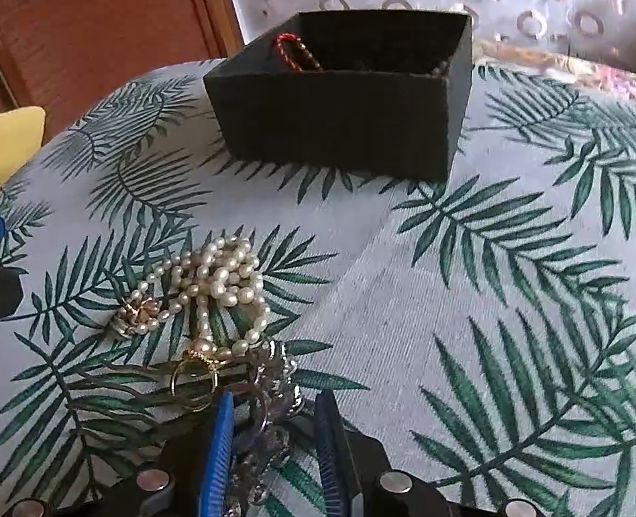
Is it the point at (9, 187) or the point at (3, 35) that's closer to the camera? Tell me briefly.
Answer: The point at (9, 187) is nearer the lens.
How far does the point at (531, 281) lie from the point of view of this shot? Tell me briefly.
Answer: Depth: 149 mm.
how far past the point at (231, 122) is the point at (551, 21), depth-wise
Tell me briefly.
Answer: About 1247 mm further away.
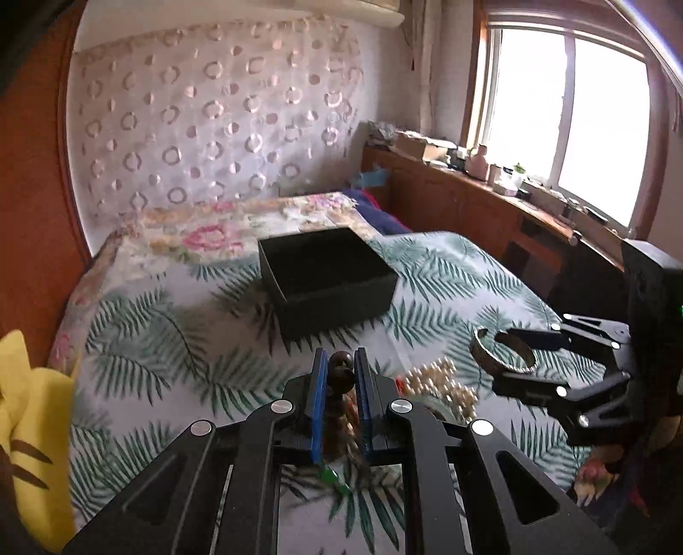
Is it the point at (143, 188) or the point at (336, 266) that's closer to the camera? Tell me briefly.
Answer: The point at (336, 266) is nearer the lens.
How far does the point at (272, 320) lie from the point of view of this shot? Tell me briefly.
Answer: Depth: 287 mm.
